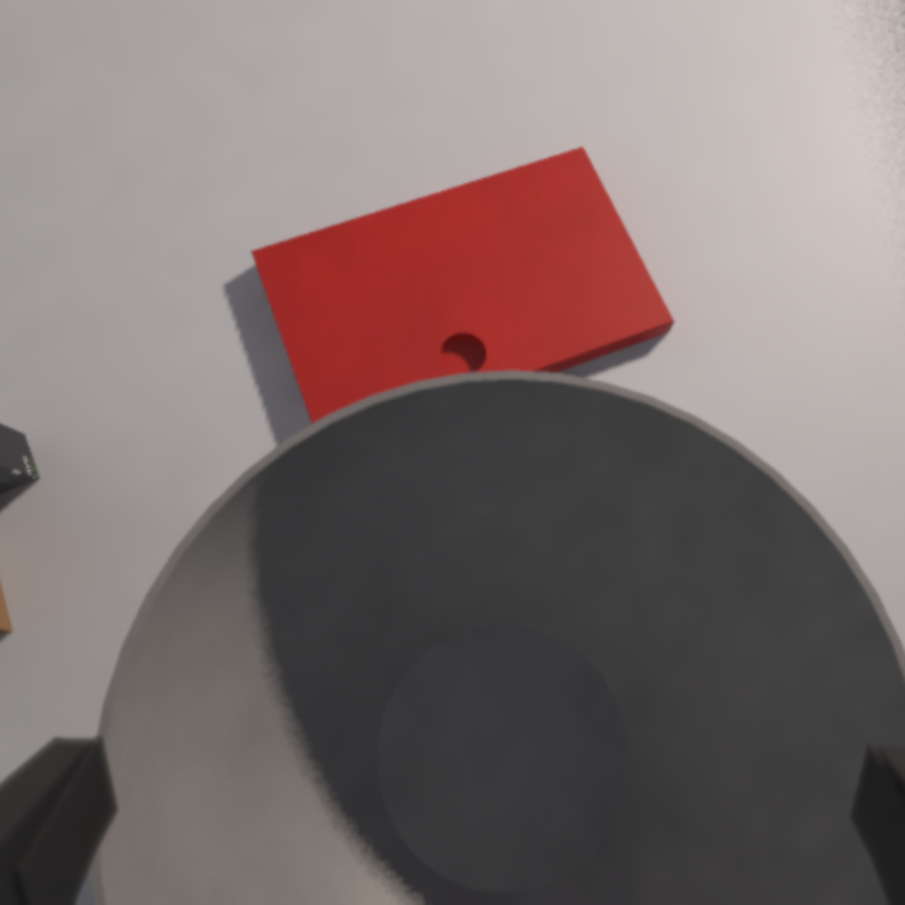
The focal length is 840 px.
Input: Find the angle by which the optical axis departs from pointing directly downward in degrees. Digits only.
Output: 19
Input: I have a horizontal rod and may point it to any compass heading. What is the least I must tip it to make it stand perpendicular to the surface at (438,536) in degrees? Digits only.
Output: 38
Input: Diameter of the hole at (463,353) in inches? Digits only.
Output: 0.8
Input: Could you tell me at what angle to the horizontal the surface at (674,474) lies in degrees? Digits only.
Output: 69
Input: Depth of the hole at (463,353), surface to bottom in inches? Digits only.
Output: 0.2
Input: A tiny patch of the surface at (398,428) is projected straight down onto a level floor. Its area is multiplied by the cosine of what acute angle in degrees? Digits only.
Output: 72
